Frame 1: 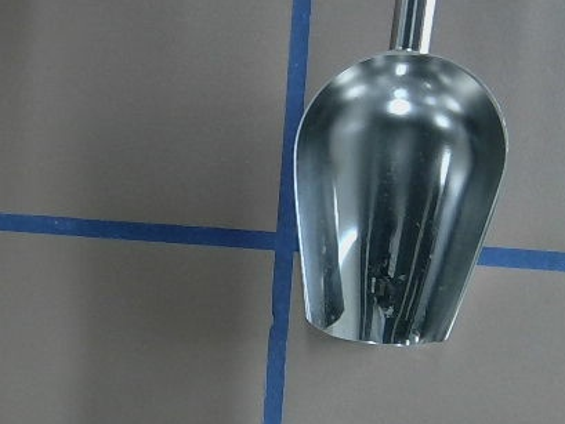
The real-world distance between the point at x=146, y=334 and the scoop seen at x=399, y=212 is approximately 0.15m.
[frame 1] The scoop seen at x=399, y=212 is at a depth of 0.31m.
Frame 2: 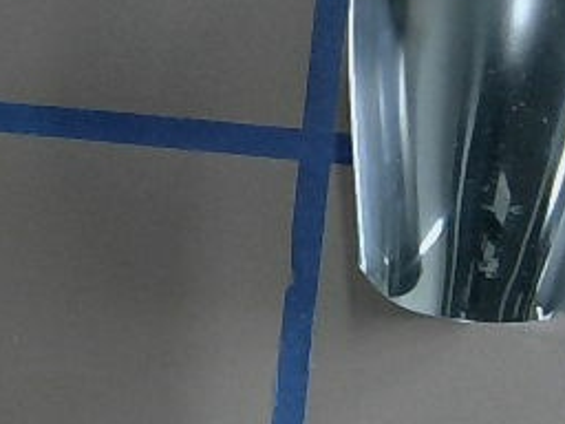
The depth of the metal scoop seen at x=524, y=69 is 0.30m.
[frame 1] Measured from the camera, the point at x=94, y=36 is 0.35m away.
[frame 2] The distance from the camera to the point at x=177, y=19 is 0.33m.
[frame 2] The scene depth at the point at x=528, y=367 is 0.33m.
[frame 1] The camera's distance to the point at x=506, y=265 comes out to 0.34m.
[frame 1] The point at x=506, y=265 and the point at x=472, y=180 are 0.06m apart.
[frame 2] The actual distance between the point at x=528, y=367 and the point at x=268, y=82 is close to 0.12m.
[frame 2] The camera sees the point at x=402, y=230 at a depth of 0.31m.
